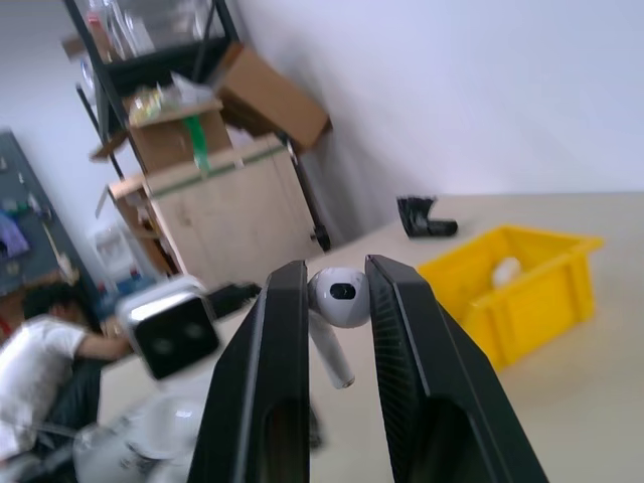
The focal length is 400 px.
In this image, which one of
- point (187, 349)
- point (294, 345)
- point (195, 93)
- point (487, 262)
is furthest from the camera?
point (195, 93)

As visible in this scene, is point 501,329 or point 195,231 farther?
point 195,231

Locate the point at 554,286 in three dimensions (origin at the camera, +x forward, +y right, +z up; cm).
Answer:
(36.3, 22.1, -4.2)

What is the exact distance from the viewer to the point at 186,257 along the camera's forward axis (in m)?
1.129

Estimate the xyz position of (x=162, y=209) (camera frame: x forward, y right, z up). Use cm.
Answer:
(108.2, -41.9, 8.5)

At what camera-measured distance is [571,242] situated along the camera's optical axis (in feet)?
1.293

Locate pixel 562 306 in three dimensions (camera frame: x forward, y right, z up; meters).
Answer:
(0.374, 0.236, -0.063)

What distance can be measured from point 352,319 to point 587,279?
372 mm

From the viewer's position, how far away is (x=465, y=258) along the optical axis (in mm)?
462

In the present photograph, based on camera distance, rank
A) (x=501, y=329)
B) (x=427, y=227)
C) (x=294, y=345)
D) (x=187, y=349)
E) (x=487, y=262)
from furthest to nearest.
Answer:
(x=427, y=227)
(x=487, y=262)
(x=501, y=329)
(x=187, y=349)
(x=294, y=345)

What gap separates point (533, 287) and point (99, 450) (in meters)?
0.369

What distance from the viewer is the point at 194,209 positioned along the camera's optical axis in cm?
111.5

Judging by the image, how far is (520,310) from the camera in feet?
1.164

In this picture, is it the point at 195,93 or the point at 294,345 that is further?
the point at 195,93

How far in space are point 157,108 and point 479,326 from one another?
998 millimetres

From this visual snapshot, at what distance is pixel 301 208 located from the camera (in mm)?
1251

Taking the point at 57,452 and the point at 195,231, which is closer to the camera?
the point at 57,452

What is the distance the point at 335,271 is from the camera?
3.99 inches

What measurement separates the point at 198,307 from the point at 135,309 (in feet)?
0.112

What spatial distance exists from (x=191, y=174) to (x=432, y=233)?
681 mm

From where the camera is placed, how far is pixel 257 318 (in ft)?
0.237

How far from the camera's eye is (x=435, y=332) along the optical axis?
0.068 metres

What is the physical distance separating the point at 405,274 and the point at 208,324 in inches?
6.99
